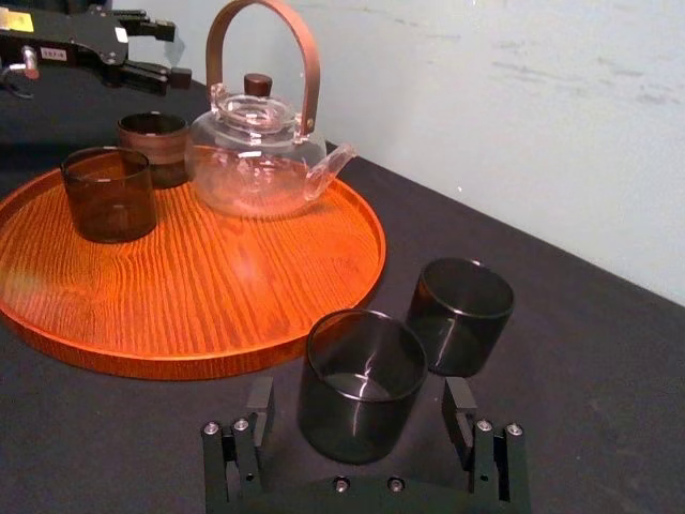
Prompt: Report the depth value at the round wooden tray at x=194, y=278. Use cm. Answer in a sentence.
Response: Seen from the camera, the round wooden tray at x=194, y=278 lies at a depth of 33.0 centimetres.

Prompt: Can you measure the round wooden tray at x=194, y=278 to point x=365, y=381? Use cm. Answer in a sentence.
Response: The Euclidean distance from the round wooden tray at x=194, y=278 to point x=365, y=381 measures 15.7 centimetres.

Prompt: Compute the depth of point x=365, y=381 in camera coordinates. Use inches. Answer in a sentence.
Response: The estimated depth of point x=365, y=381 from the camera is 10.7 inches.

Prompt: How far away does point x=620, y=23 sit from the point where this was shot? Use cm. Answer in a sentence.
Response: In this image, the depth of point x=620, y=23 is roughly 37.3 centimetres.

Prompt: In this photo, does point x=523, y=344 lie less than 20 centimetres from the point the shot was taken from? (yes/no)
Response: No.

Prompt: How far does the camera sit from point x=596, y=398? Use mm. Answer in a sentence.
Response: The z-distance from the camera to point x=596, y=398 is 295 millimetres.

